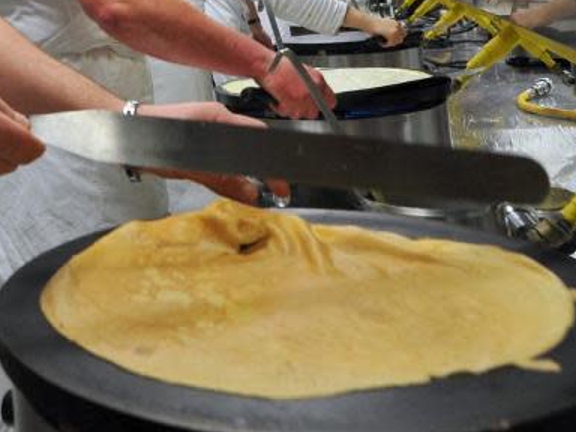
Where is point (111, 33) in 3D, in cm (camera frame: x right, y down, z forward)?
(-32, -33, 148)

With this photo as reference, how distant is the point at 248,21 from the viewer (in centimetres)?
349

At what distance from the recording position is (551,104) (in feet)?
7.59

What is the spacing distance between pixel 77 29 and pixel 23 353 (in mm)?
1257

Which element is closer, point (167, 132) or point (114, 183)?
point (167, 132)

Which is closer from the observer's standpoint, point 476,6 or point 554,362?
point 554,362

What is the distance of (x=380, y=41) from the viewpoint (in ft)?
8.63

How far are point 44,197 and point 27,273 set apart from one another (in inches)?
38.9

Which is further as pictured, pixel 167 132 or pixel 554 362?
pixel 167 132

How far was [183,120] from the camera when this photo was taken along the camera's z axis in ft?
2.27

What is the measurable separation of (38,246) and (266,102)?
2.04ft

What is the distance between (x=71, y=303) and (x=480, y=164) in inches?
14.0

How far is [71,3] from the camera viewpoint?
169cm

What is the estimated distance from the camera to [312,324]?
0.63 m

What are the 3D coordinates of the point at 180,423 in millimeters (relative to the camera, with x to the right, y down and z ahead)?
(-64, 125, 481)

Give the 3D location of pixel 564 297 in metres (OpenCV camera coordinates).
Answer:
(0.23, 0.07, 0.66)

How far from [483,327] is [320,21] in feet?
7.51

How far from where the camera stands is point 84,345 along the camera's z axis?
60 centimetres

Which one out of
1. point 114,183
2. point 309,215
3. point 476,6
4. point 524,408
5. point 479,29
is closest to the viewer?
point 524,408

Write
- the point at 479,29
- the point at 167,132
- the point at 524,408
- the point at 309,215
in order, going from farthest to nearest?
the point at 479,29, the point at 309,215, the point at 167,132, the point at 524,408

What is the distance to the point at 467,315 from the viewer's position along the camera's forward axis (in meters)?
0.63

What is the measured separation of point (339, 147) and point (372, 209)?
19.9 inches

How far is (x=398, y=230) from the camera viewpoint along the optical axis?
0.86m
